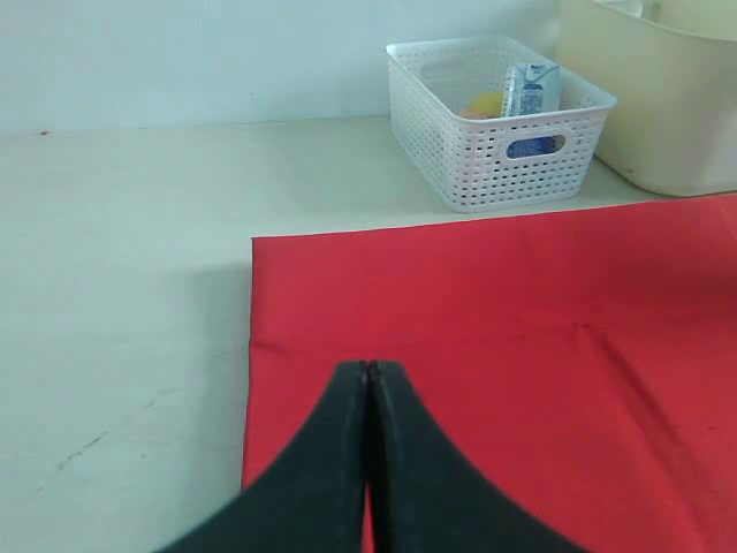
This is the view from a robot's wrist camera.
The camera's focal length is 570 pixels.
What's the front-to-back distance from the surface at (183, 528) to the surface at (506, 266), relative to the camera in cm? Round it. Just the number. 14
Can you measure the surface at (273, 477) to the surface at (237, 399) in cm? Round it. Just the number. 27
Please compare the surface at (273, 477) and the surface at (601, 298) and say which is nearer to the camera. surface at (273, 477)
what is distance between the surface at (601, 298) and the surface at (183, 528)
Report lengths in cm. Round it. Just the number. 30
